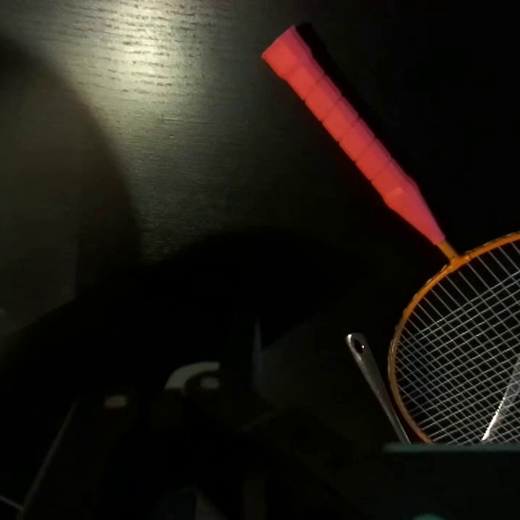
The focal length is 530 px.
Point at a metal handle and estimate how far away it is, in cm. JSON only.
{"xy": [357, 344], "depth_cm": 52.5}
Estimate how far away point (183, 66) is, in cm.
42.4
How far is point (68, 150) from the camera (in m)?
0.477
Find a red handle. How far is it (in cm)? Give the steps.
Location: (289, 58)
Endpoints: (276, 40), (434, 243)
Span in pixels = sqrt((434 - 276)^2 + (243 - 40)^2) = 257 px
True span ≈ 20.5 cm
Depth = focal length * true span / span in pixels = 530 * 20.5 / 257 = 42.3 cm
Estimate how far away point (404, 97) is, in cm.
40.6
